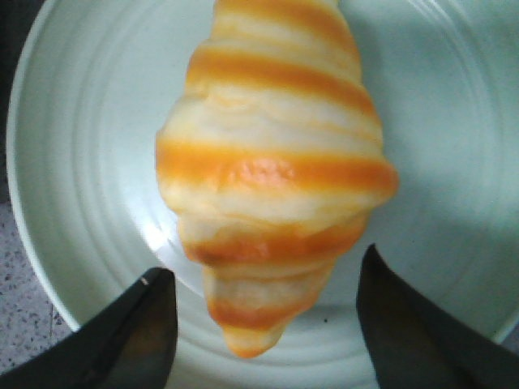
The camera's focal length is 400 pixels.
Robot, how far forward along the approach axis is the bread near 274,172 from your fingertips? approximately 11 mm
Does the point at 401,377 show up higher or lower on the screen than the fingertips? lower
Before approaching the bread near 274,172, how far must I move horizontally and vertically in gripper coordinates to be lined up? 2 mm right; 34 mm up
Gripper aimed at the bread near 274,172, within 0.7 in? nope
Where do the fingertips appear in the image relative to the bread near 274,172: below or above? below
